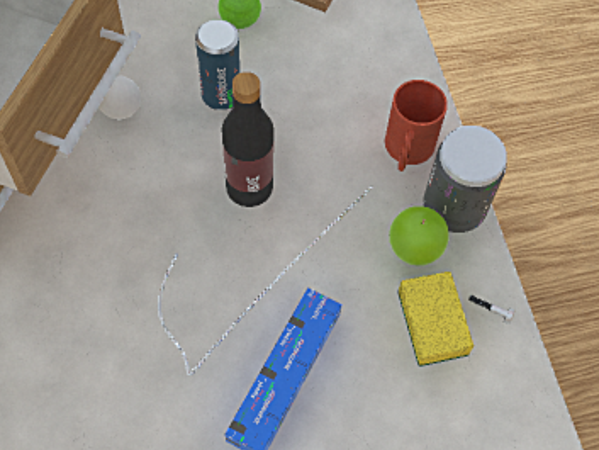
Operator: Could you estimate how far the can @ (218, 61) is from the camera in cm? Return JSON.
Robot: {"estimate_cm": 117.1}
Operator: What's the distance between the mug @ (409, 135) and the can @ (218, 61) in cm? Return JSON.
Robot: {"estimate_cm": 25.4}
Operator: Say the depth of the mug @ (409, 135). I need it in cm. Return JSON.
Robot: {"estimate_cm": 116.4}
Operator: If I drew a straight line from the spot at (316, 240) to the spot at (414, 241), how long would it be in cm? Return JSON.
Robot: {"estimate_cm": 13.2}
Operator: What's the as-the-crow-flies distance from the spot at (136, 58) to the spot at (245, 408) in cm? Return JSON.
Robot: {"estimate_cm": 52.1}
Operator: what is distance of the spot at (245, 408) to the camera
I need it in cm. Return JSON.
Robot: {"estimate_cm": 106.0}
